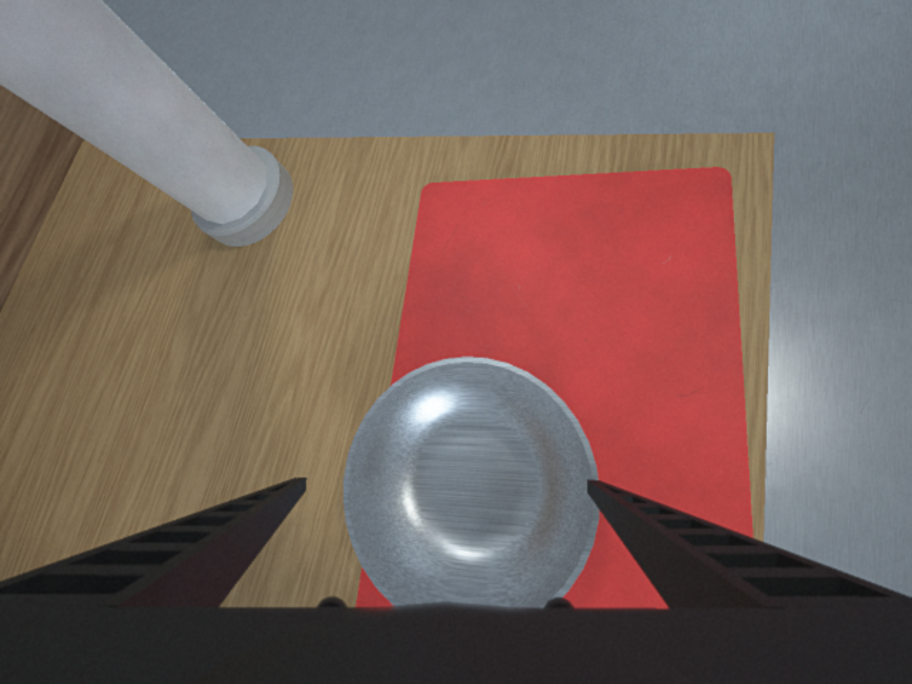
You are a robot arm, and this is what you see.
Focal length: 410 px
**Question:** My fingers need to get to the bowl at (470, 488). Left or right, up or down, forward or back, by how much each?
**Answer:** 14 mm right; 37 mm down; 99 mm forward

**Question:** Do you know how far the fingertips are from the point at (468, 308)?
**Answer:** ~157 mm

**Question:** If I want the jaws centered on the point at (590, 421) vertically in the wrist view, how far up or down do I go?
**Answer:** 5 mm up

